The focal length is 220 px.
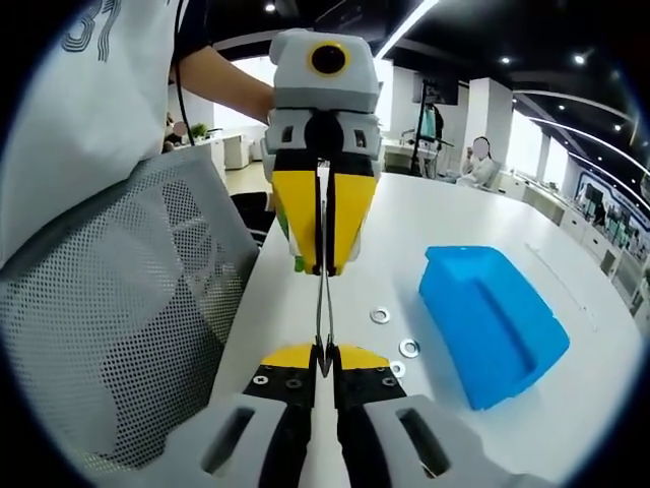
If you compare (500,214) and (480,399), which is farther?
(500,214)

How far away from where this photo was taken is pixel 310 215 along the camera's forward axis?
0.288ft

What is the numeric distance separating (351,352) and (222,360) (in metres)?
0.113

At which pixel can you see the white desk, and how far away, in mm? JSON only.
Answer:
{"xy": [406, 275], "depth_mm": 249}

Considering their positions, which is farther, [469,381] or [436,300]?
[436,300]

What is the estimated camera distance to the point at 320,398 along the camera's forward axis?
127mm

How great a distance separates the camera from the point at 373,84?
0.120m

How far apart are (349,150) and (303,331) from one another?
0.147m

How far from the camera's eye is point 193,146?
192mm

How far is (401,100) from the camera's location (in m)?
3.176

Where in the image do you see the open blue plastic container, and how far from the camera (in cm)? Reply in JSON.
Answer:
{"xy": [499, 326], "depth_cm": 17.1}

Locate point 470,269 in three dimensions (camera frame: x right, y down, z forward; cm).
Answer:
(17.9, 2.6, 22.3)

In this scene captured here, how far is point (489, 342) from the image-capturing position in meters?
0.108

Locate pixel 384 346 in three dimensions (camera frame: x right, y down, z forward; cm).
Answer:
(5.0, 8.4, 16.7)

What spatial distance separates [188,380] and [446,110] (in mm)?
4714

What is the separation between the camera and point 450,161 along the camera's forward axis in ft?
11.507

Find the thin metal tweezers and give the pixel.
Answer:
(323,305)

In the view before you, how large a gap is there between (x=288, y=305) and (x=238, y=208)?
0.782 m

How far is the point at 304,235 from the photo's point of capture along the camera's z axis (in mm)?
84

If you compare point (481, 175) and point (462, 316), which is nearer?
point (462, 316)
